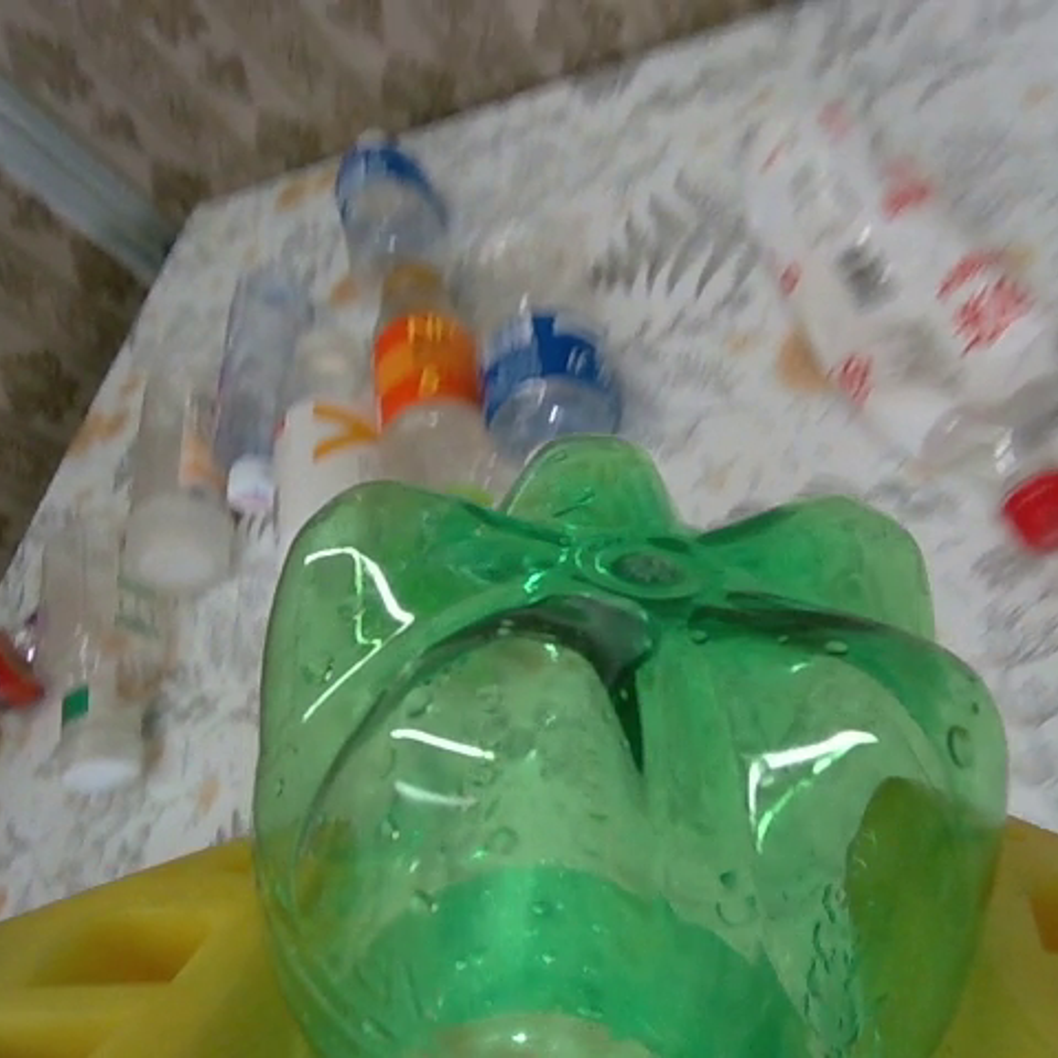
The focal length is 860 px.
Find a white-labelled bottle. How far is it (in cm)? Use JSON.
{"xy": [177, 523], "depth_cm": 50.1}
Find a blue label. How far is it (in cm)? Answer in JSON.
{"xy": [534, 347], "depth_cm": 39.9}
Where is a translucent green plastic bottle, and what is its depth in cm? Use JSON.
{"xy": [633, 783], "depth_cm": 6.2}
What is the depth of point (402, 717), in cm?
6.5
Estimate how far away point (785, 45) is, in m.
0.511
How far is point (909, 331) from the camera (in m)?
0.353
